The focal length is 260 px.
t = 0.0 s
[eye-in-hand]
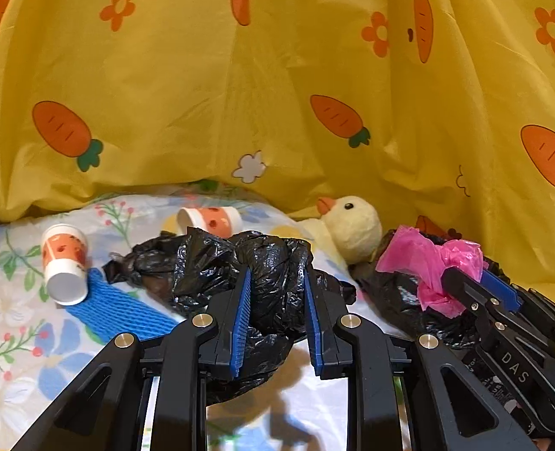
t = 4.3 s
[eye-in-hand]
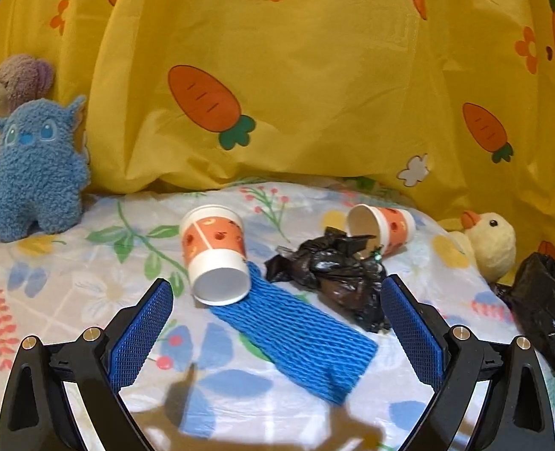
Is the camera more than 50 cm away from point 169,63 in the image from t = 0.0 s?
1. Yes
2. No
2
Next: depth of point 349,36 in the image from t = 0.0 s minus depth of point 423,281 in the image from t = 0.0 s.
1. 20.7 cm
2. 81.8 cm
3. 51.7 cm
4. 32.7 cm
1
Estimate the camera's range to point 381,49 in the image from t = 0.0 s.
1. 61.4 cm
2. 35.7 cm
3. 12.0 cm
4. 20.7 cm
2
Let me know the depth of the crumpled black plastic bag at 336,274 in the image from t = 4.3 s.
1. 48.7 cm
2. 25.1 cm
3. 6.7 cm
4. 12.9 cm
2
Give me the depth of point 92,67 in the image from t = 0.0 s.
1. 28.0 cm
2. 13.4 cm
1
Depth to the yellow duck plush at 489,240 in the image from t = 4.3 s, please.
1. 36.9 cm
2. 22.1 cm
1
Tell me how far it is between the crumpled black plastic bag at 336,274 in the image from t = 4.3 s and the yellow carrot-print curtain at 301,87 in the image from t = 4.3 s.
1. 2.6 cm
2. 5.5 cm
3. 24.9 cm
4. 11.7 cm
3
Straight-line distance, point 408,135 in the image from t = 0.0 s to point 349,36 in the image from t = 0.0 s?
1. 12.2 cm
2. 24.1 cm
2
